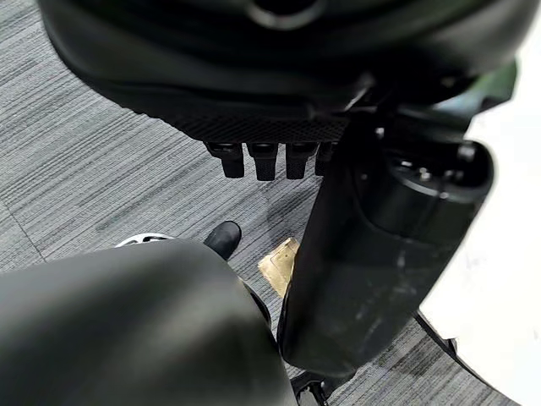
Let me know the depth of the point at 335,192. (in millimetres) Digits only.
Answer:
62
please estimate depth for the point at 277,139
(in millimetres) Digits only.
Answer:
83
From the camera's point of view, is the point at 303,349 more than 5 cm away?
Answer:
yes
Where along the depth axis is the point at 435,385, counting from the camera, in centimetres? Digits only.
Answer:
63
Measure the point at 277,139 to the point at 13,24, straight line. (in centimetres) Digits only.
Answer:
97
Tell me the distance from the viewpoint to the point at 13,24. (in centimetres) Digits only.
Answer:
61
